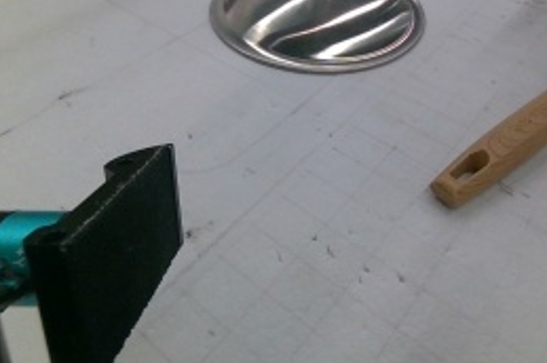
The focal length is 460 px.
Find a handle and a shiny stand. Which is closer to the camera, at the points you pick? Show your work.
Handle: pixel (533, 125), depth ~ 22.8 cm
Shiny stand: pixel (315, 15), depth ~ 31.1 cm
Depths: 22.8 < 31.1
Answer: handle
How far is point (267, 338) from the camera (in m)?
0.166
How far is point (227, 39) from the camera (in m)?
0.293
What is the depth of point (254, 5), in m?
0.317
